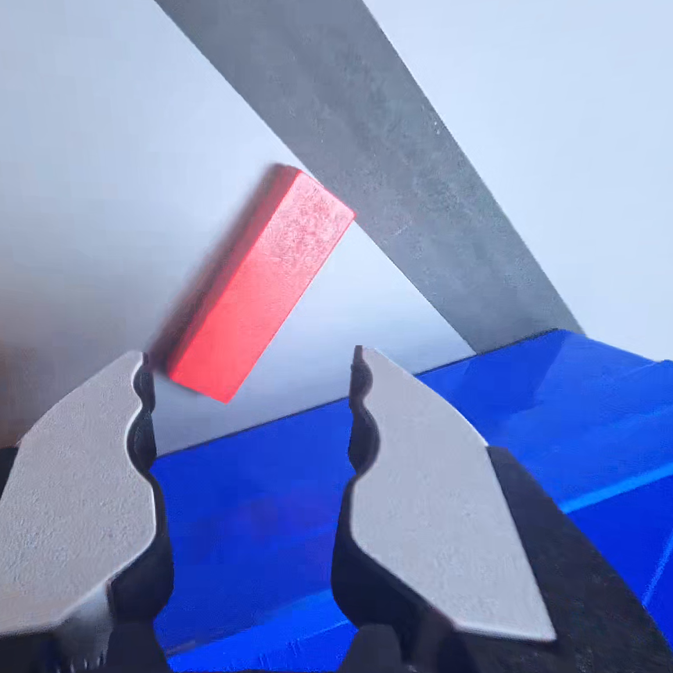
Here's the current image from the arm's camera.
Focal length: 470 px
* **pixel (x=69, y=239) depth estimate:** 15.5 cm.
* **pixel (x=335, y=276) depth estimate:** 20.5 cm.
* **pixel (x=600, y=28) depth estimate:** 21.1 cm.
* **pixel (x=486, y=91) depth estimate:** 20.1 cm.
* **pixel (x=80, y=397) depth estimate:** 9.6 cm.
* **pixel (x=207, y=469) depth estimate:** 18.8 cm.
